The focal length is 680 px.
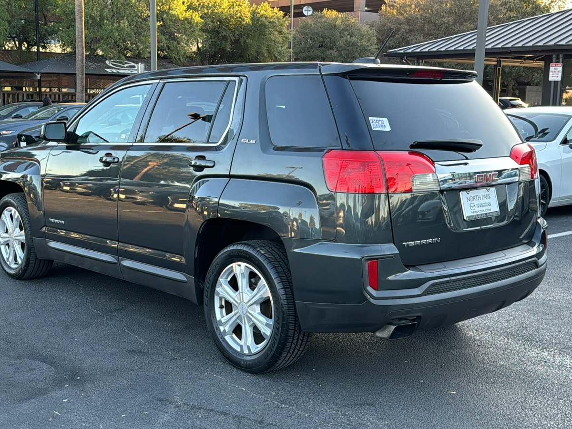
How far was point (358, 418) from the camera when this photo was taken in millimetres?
3588

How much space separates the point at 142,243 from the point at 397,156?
80.6 inches

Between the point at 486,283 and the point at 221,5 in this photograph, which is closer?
the point at 486,283

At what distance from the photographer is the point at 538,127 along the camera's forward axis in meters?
9.95

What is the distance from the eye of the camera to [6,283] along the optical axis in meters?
6.08

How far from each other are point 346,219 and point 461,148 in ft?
2.87

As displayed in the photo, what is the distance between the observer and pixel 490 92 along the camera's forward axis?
4168cm

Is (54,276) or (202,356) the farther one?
(54,276)

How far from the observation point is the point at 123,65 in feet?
121

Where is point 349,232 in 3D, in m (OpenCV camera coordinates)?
(0.33, 0.09, 3.61)

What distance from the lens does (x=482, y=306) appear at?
3960mm

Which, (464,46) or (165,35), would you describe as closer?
(464,46)

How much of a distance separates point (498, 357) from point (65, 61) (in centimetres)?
3474

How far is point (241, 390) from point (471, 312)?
1.39m

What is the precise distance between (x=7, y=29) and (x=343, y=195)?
123ft

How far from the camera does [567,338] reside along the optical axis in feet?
15.9

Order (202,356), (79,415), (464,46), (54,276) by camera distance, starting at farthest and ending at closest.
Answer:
(464,46), (54,276), (202,356), (79,415)

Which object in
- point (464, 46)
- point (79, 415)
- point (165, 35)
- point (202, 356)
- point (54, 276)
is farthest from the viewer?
point (165, 35)

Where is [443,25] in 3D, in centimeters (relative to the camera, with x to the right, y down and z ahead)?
(1131, -1362, 4961)

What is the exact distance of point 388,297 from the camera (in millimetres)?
3617

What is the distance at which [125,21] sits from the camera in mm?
36221

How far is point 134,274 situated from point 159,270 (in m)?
0.34

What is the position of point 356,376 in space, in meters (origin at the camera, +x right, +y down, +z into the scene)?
(0.43, 0.98, 4.15)
